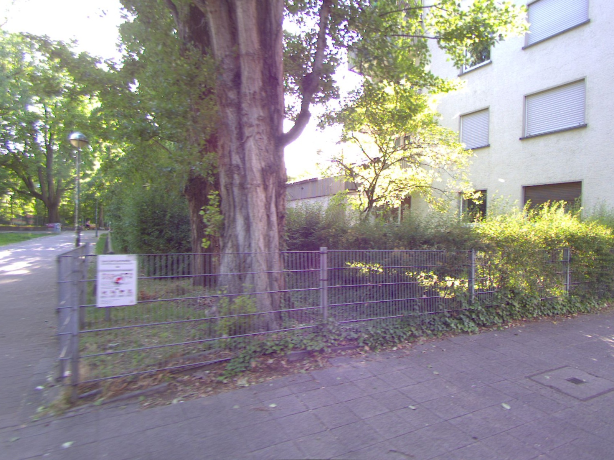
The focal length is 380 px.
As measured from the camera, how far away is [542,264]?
628 cm

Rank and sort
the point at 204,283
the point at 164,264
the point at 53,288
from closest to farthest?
the point at 53,288, the point at 204,283, the point at 164,264

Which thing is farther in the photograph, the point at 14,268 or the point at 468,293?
the point at 14,268

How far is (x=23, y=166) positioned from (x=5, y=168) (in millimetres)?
2454

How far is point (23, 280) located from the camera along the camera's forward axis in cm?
876

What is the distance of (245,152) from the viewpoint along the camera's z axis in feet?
15.2

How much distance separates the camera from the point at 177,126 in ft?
17.2

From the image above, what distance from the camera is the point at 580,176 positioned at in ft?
34.0

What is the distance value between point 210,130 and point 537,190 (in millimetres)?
10511

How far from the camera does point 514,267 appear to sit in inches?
235

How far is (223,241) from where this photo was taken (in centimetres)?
501

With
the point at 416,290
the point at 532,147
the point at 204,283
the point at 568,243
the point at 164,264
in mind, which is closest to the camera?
the point at 416,290

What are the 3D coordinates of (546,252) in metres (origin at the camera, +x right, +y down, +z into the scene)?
(4.10, 0.37, 6.36)

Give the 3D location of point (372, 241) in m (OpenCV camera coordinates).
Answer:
(1.04, 0.18, 6.03)

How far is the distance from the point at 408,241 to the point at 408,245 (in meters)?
0.08

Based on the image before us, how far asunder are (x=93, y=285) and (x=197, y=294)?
12.0ft

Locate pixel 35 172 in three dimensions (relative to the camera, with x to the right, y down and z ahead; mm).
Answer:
(-29072, -5944, 41221)

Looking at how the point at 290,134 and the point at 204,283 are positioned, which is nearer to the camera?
the point at 290,134

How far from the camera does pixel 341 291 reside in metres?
6.93

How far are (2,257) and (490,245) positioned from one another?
586 inches

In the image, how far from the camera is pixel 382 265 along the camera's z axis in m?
5.42

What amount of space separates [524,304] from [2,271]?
12.1 m

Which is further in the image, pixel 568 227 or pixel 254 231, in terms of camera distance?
pixel 568 227
